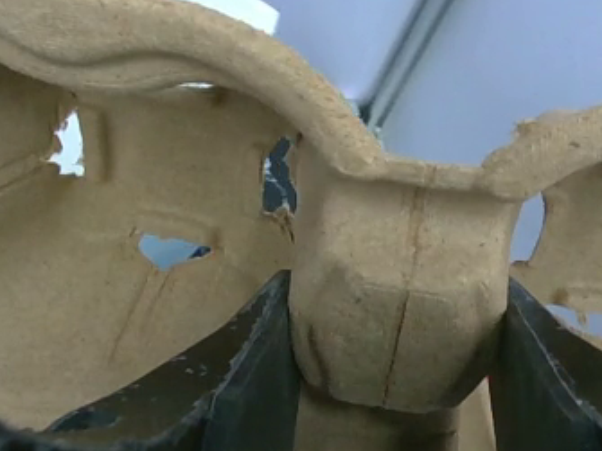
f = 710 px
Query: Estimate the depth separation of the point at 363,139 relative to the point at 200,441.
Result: 1.4 inches
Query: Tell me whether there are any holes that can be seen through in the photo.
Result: Yes, several.
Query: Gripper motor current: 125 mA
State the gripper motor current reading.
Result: 125 mA
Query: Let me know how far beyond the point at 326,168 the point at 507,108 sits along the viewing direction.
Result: 18.1 inches
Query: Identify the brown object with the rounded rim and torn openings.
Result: It looks like a molded pulp carrier or tray.
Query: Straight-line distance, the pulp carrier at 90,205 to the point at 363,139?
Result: 3.5 inches
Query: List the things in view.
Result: Brown molded pulp item, dark gripper fingers, pale background with a grey bar
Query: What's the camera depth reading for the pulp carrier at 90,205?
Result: 6.9 inches
